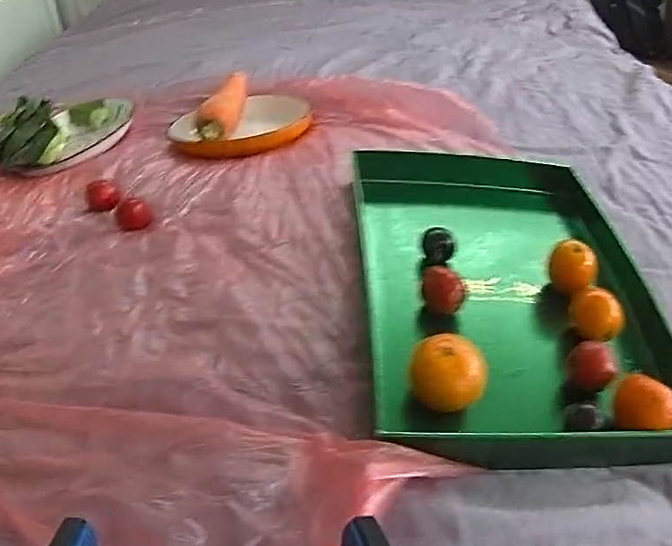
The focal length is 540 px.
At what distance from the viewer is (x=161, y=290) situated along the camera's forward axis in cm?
39.3

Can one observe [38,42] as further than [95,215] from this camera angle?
Yes

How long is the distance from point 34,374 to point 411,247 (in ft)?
0.981

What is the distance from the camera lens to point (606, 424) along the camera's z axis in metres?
0.297

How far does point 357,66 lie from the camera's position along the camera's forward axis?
823 mm

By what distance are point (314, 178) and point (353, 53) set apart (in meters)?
0.471

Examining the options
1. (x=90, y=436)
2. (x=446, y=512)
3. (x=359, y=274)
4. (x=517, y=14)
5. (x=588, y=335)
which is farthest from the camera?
(x=517, y=14)

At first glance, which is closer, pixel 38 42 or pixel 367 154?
pixel 367 154

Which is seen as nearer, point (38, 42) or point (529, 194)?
point (529, 194)

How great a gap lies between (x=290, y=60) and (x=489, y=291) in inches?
24.03

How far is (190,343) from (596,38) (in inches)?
50.05

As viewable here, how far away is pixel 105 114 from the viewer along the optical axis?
0.720 m

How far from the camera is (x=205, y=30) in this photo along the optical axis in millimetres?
1069

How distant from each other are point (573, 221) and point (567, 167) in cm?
5.9

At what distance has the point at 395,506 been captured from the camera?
251mm

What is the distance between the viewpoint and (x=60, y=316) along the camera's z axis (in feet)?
1.237

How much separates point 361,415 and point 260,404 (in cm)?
6.0

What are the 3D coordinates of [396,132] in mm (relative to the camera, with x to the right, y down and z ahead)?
(70, -156, 582)

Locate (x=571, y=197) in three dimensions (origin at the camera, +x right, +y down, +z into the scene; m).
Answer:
(0.231, -0.081, 0.491)

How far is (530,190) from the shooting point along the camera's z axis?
506mm

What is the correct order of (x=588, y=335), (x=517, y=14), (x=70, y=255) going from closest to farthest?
(x=588, y=335)
(x=70, y=255)
(x=517, y=14)

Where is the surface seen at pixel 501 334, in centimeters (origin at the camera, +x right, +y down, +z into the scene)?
(11.3, 3.7, 35.6)

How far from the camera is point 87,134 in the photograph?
0.705m
